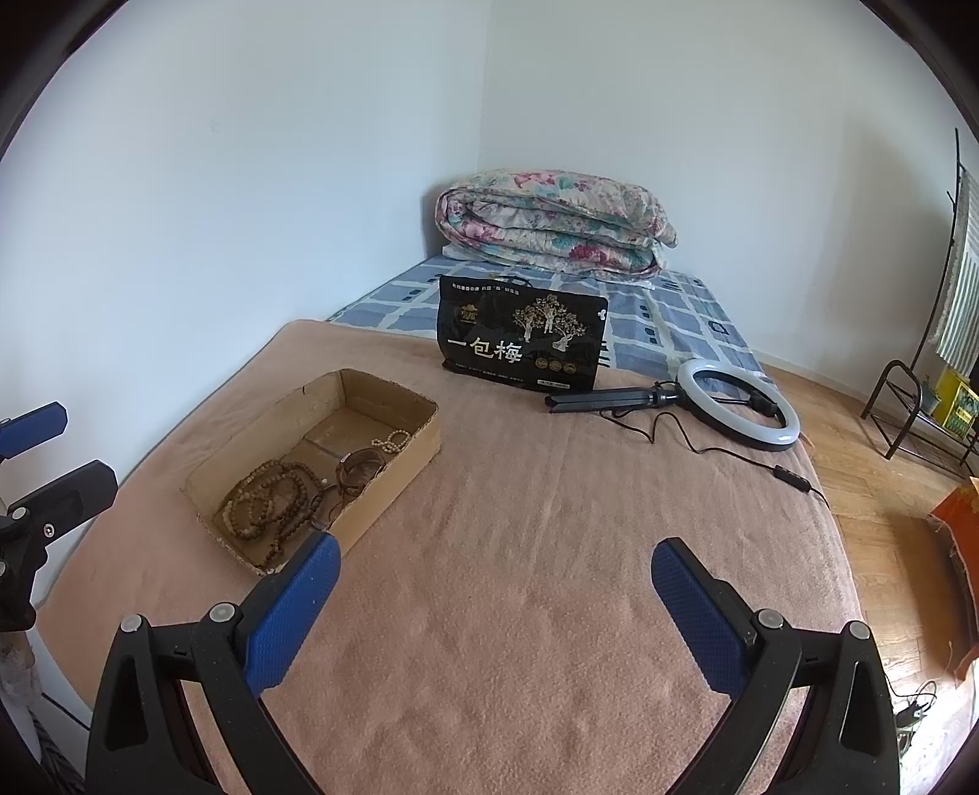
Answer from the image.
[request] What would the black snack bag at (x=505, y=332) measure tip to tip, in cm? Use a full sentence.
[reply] The longest side of the black snack bag at (x=505, y=332) is approximately 23.5 cm.
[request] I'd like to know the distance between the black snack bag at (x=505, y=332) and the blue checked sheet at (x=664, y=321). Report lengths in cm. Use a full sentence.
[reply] The black snack bag at (x=505, y=332) and the blue checked sheet at (x=664, y=321) are 55.2 cm apart.
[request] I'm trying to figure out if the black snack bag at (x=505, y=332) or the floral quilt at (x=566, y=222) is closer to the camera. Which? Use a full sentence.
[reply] Checking the black snack bag at (x=505, y=332) against the floral quilt at (x=566, y=222), the one with less depth is the black snack bag.
